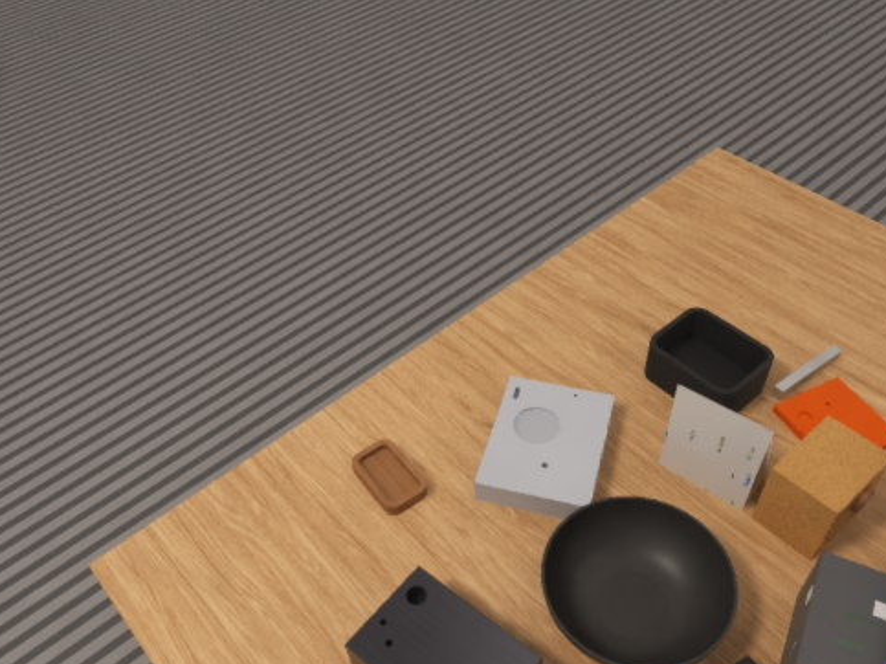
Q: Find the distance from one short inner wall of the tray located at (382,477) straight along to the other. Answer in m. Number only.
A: 0.068
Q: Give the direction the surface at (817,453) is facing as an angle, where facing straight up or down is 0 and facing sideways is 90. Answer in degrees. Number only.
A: 0
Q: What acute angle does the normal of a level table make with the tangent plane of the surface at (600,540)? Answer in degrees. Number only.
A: 46
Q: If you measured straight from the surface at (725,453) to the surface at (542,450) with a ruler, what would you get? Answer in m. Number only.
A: 0.176
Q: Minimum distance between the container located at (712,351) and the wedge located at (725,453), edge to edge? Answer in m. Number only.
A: 0.027
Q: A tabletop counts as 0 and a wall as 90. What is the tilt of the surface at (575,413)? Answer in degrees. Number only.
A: 0
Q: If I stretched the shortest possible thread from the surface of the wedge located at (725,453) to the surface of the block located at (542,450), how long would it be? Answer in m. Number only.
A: 0.057
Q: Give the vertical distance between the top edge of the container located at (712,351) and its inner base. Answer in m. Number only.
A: 0.044
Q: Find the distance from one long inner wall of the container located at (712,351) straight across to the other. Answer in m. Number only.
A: 0.078
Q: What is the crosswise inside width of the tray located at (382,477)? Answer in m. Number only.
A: 0.037
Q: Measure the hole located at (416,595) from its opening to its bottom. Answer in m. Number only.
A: 0.017
